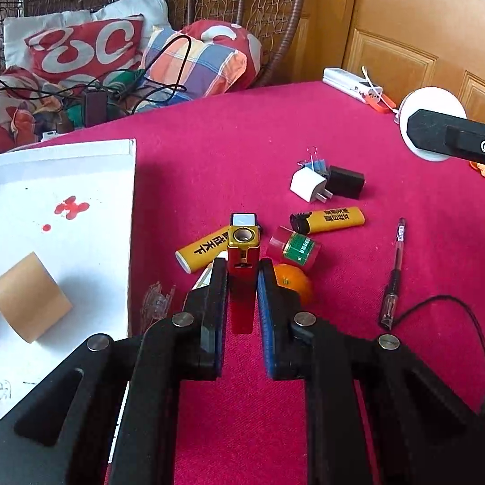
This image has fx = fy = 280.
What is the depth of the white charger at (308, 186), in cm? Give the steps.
Real size ≈ 3.2 cm
Edges: (301, 198), (317, 173)
Size in the image = √((317 − 301)² + (198 − 173)²) = 30 px
Distance from the camera = focal length × real size ÷ size in the image = 280 × 3.2 ÷ 30 = 29.9 cm
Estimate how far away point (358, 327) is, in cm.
18.8
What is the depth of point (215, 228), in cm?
25.7
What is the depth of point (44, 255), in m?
0.20
